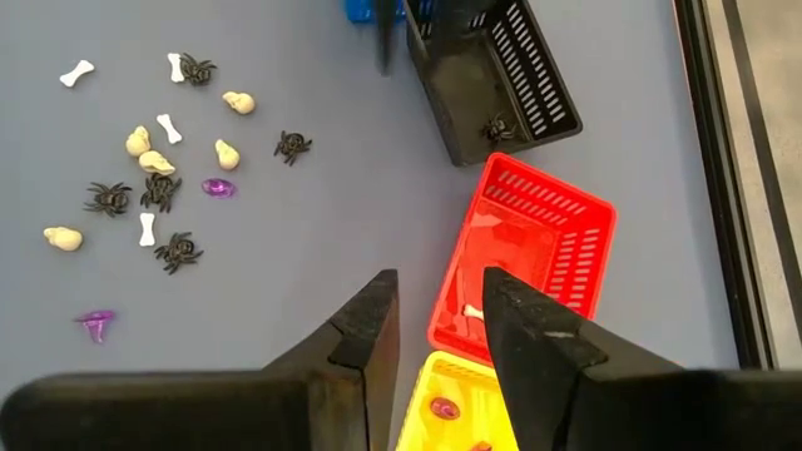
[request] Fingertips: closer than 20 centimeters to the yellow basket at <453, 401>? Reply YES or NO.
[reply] NO
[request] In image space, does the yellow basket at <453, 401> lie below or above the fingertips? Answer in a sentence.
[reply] The yellow basket at <453, 401> appears below the fingertips in the image.
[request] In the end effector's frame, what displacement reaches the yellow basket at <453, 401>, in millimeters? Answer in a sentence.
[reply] Move the gripper 31 millimeters to the right, 186 millimeters down and 153 millimeters forward.
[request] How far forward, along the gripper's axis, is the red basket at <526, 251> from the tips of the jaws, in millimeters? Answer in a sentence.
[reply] In the gripper's forward direction, the gap from the tips to the red basket at <526, 251> measures 232 millimeters.
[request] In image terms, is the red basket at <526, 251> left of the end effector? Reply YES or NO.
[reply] NO
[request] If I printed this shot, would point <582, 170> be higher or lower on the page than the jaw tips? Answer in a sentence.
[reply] In the shot, point <582, 170> appears higher than the jaw tips.
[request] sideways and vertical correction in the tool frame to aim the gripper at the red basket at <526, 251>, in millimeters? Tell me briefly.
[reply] You'd move 102 millimeters to the right and 92 millimeters down.
